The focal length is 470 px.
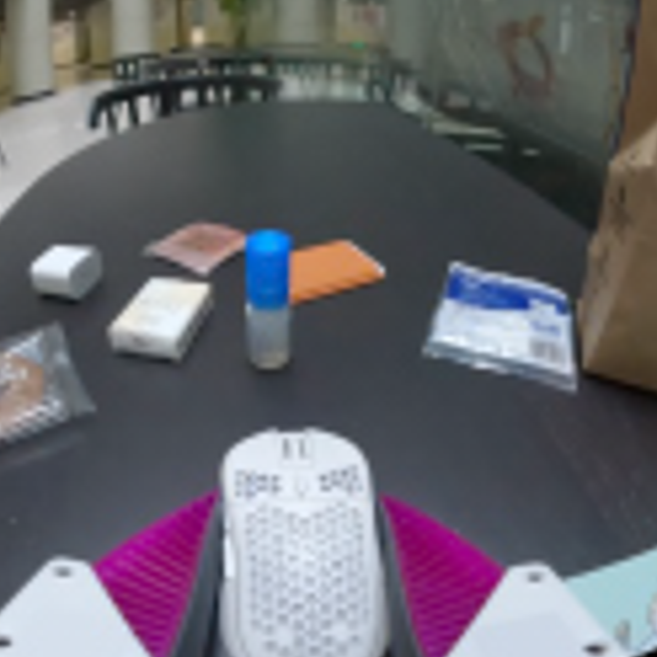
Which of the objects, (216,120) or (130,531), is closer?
(130,531)

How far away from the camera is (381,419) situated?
0.25 meters

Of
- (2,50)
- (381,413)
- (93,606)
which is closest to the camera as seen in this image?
(93,606)

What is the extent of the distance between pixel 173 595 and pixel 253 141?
74.6cm

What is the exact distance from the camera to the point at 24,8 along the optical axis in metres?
4.59

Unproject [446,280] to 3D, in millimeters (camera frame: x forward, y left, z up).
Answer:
(378, -97, 40)

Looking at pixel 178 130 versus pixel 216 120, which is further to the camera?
pixel 216 120

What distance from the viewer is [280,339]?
0.27m

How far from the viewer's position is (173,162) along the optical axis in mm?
622

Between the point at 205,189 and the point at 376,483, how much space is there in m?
0.43

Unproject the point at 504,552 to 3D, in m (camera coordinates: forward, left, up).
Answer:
(0.186, -0.083, -0.102)

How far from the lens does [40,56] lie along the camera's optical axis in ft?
17.15

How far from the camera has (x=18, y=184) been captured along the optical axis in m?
2.94

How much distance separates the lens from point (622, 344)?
0.27 meters

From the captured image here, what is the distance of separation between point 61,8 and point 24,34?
0.79 metres

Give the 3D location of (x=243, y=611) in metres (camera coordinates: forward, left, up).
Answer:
(0.104, 0.021, -0.074)

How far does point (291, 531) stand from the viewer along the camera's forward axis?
124 mm

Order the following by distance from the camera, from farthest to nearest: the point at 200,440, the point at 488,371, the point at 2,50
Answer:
1. the point at 2,50
2. the point at 488,371
3. the point at 200,440

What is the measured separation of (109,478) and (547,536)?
21.8 cm

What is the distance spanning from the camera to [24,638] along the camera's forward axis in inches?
2.44

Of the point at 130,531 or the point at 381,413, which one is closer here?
the point at 130,531

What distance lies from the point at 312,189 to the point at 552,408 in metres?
0.38

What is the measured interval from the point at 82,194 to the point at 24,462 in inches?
16.74
